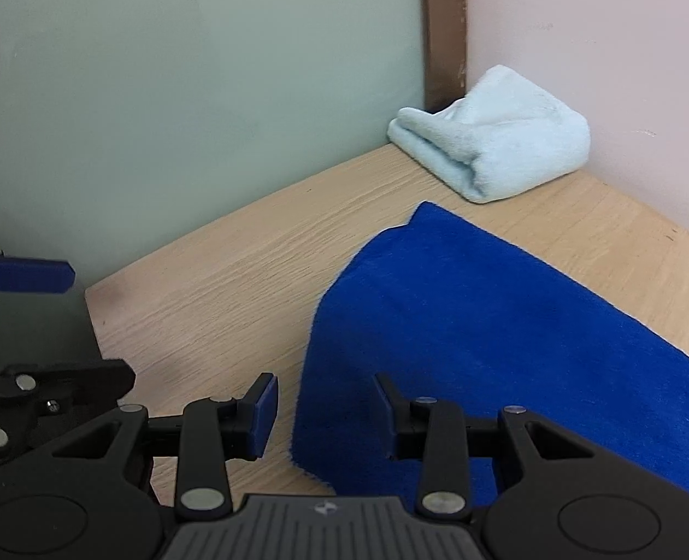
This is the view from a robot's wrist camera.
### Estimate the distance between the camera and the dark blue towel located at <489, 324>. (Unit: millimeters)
218 millimetres

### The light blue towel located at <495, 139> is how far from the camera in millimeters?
291 millimetres

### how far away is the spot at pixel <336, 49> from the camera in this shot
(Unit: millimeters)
317 millimetres

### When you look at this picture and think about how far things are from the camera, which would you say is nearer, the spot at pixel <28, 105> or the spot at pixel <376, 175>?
the spot at pixel <28, 105>

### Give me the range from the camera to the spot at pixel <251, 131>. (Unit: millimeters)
312 millimetres

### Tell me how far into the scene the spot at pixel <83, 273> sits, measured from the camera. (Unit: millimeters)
278 millimetres

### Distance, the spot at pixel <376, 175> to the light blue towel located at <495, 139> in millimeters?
112 millimetres

